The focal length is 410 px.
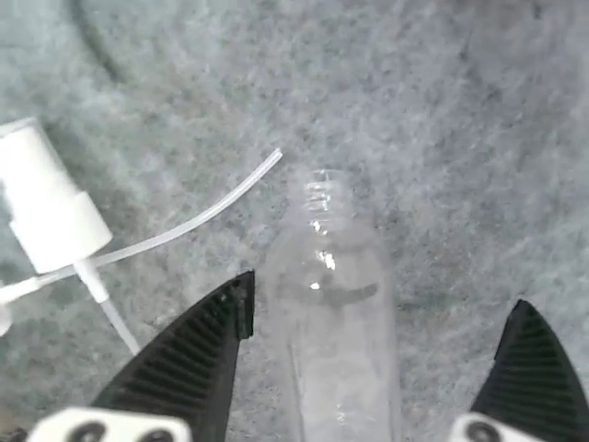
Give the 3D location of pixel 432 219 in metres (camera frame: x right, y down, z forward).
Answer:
(0.050, -0.001, 0.162)

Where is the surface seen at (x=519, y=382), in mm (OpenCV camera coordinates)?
(45, 34, 87)

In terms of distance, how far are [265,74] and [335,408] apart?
0.141 m

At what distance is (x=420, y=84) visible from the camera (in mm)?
144

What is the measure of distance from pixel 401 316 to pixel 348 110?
88mm

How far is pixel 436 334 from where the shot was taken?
0.594ft

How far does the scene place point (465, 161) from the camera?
6.14 inches

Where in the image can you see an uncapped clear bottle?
[332, 322]

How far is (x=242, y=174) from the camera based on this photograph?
146 millimetres

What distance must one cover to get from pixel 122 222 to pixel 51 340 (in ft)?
0.183

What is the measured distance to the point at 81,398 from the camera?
0.167 meters

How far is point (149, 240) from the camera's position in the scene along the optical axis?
14.9cm

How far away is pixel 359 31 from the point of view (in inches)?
5.37

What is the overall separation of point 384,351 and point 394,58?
0.383 feet

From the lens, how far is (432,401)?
194mm
